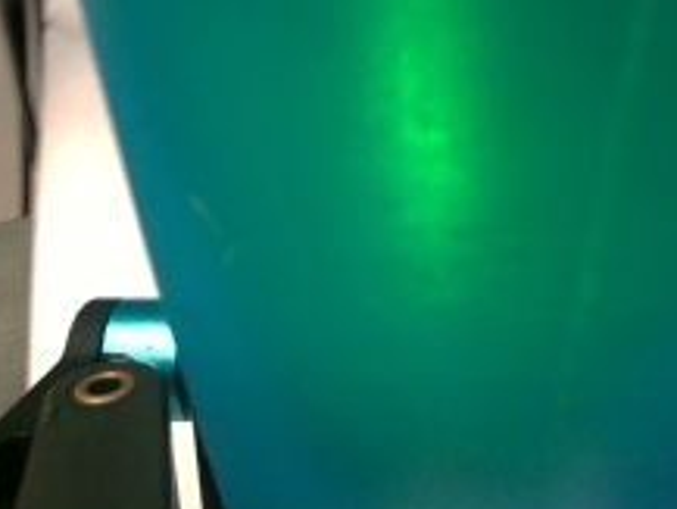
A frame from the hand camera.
how much deeper in the frame is the point at column 98, row 107 than the point at column 51, row 457
I need it in centimeters.
About 26.0 cm

From where the camera stands, is the point at column 329, row 451 or the point at column 613, row 92 closer?
The point at column 613, row 92

What is the depth value of the point at column 135, row 254 in centimeters?
About 26.2 cm

Looking at this photo, what's the depth of the point at column 73, row 370 in centimeters?
About 8.5 cm

Along the viewing direction, how far away is the point at column 400, row 473 in centimeters?
About 6.1 cm

Estimate the true distance between the point at column 400, row 473 and the point at column 329, row 451. I need it in centimeters.
About 0.7 cm

